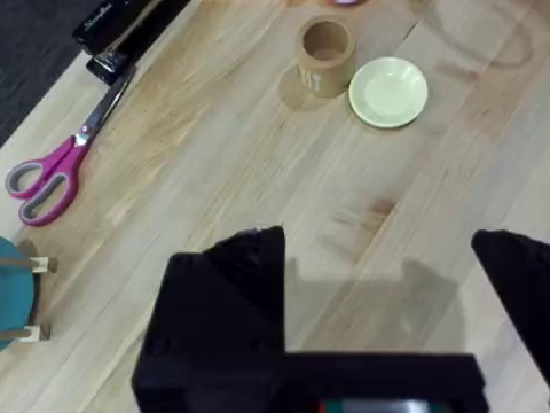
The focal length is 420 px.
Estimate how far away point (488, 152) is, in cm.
41.5
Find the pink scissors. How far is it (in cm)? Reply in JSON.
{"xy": [57, 166], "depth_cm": 45.2}
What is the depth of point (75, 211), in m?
0.45
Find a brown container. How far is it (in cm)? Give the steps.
Location: (325, 40)
Endpoints: (298, 56), (354, 56)
Size in the image = 354 - 298 = 56 px
True size ≈ 5.4 cm
Distance = focal length · true size / size in the image = 420 · 5.4 / 56 = 40.5 cm
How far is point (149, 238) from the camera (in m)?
0.43
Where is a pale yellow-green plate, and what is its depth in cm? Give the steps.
Location: (389, 87)
Endpoints: (350, 92), (427, 92)
Size in the image = 427 - 350 = 77 px
True size ≈ 7.9 cm
Distance = focal length · true size / size in the image = 420 · 7.9 / 77 = 43.1 cm
